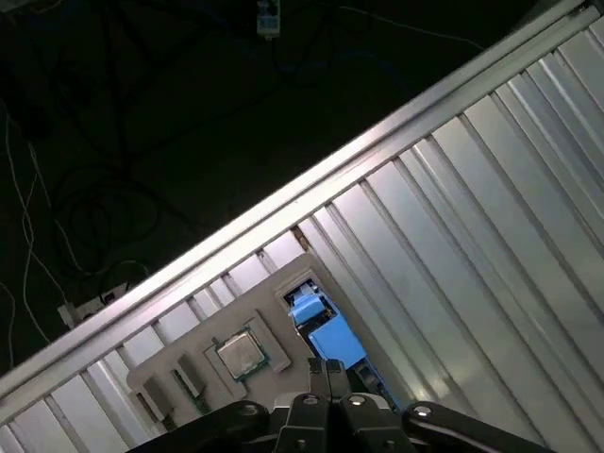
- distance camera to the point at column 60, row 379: 34.5 cm
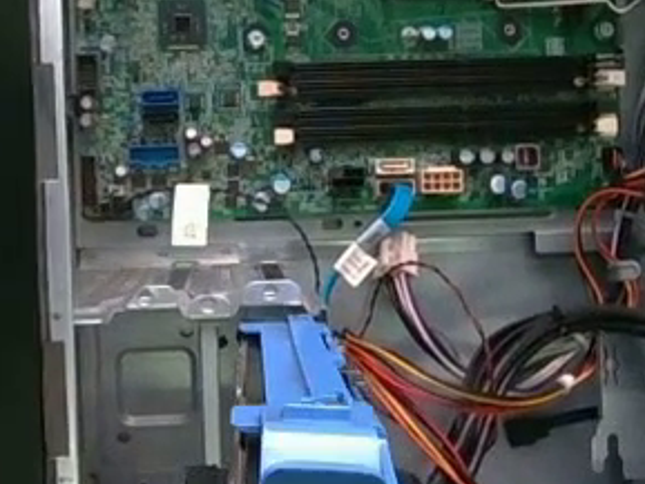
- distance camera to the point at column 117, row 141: 38.9 cm
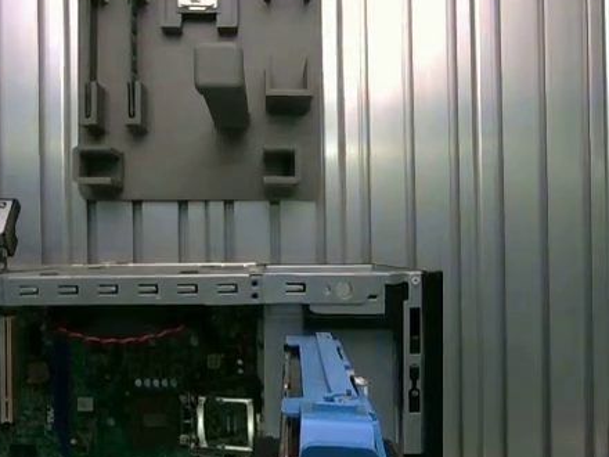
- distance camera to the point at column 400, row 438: 31.6 cm
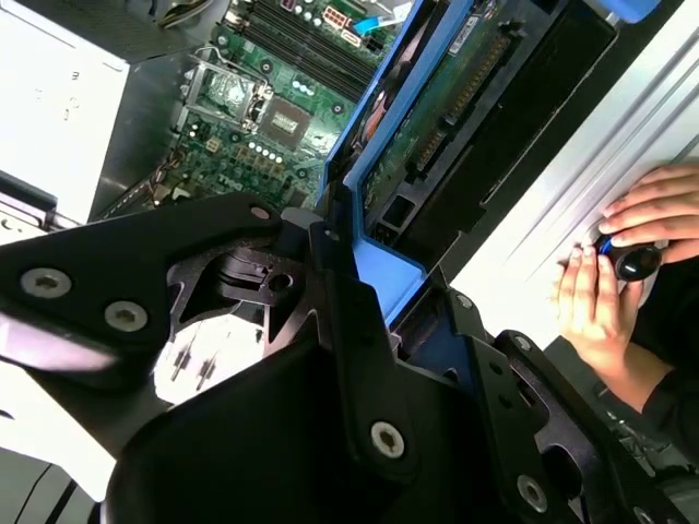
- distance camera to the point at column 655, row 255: 44.8 cm
